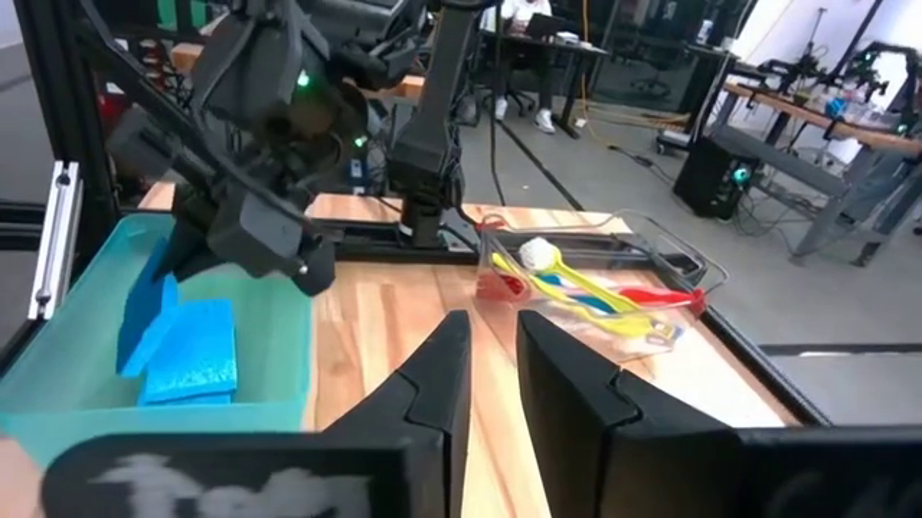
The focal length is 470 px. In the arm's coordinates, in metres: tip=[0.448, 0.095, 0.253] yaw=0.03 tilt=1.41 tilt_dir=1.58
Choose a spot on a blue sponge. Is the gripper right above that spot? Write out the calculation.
Blue sponge: at (193, 361)
Where the gripper would land: below the image
Error right in the image ≈ -0.190 m
Error up in the image ≈ 0.190 m
Image right, in the arm's axes = (cos(yaw), sin(yaw)) = (cos(0.03), sin(0.03)) = (1.000, 0.030)
Image up, in the arm's axes = (-sin(yaw), cos(yaw)) = (-0.030, 1.000)
Move = error right * image right + error up * image up = -0.190 * (1.000, 0.030) + 0.190 * (-0.030, 1.000) = (-0.196, 0.184) m
Goal = tip + move = (0.448, 0.095) + (-0.196, 0.184) = (0.252, 0.279) m
Distance to move = sqrt((-0.196)^2 + 0.184^2) = 0.269 m
Lined up (within 0.02 m)? 0.269 >= 0.02, so no
